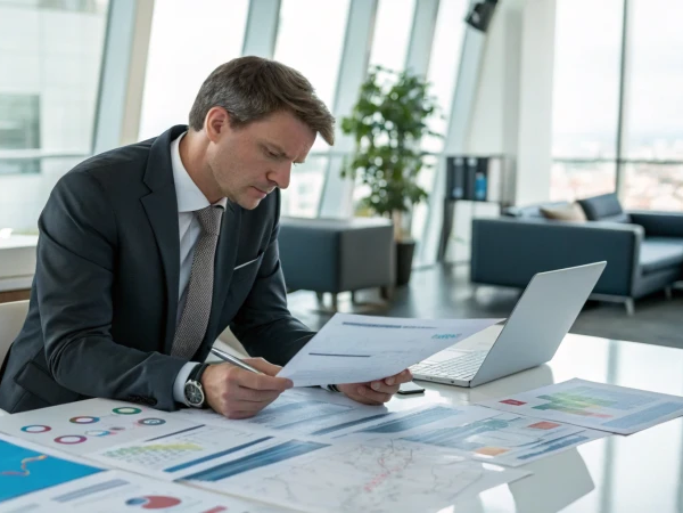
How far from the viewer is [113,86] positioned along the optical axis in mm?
6695

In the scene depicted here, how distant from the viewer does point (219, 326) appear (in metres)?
2.17

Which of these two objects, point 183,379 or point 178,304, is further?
point 178,304

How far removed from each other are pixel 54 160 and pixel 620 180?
6.77m

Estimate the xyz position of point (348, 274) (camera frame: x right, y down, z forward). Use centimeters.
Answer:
(6, 14, 756)

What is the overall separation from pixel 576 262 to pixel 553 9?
13.3ft

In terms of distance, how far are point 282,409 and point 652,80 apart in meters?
9.70

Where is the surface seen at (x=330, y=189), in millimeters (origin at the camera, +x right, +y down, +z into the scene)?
(-113, -693, 9715)

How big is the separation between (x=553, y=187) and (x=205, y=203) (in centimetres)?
974

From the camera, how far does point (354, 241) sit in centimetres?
758

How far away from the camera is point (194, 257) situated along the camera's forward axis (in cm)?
205

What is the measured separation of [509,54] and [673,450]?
9829mm

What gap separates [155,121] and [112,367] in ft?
19.1

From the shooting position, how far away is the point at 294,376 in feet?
5.21

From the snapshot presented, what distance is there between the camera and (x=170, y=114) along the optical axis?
24.3 feet

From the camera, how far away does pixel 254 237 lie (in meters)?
2.18

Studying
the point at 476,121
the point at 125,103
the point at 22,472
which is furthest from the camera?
the point at 476,121

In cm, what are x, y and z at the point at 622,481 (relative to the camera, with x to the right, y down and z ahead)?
(39, 32, 133)

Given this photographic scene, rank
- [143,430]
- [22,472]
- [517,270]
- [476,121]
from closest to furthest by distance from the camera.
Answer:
[22,472]
[143,430]
[517,270]
[476,121]

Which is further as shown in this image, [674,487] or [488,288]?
[488,288]

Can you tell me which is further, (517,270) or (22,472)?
(517,270)

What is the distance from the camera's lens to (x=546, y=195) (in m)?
11.1

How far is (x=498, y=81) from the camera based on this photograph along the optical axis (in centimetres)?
1100
